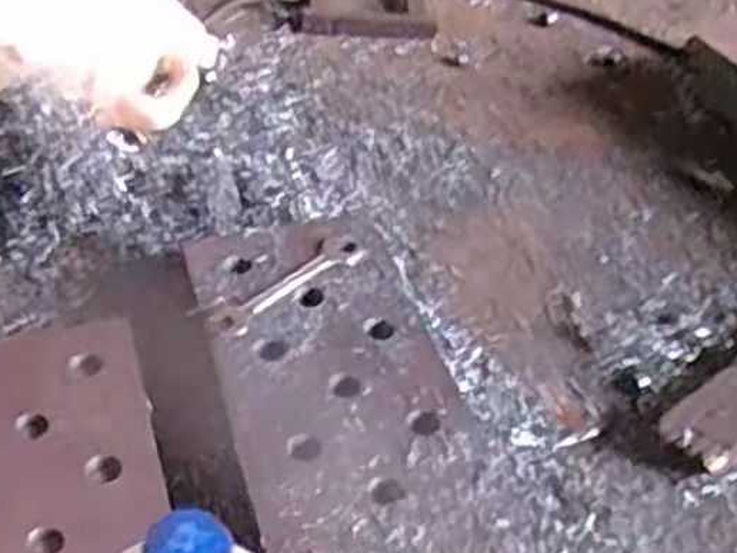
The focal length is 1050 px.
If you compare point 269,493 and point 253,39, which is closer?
point 269,493

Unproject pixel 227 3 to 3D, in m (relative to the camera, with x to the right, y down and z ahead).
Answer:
(-0.189, -0.359, 1.433)

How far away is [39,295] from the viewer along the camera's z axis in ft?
3.374

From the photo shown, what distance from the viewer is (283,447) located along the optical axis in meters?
0.802

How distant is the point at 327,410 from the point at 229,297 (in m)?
0.152

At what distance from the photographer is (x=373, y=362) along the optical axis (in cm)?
88.2

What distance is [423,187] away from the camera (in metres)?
1.200

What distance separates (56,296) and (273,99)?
39.7cm

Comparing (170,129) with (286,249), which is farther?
(170,129)

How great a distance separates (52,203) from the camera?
106.8cm

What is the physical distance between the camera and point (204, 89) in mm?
1261

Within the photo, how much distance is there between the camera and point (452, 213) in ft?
3.837

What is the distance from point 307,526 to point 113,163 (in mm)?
497

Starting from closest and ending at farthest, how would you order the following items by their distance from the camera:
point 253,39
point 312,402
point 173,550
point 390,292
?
point 173,550 < point 312,402 < point 390,292 < point 253,39

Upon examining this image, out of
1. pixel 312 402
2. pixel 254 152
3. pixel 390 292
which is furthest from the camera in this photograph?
pixel 254 152

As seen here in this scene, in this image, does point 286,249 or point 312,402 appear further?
point 286,249

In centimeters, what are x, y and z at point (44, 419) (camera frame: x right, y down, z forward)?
(-25.4, 11.2, 80.5)

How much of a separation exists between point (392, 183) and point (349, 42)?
27.7cm

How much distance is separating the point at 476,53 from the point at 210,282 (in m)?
0.618

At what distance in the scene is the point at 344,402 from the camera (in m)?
0.845

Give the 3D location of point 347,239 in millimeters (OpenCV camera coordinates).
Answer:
(-20, -33, 985)

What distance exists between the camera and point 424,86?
136.1 cm

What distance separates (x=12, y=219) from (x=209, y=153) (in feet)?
0.739
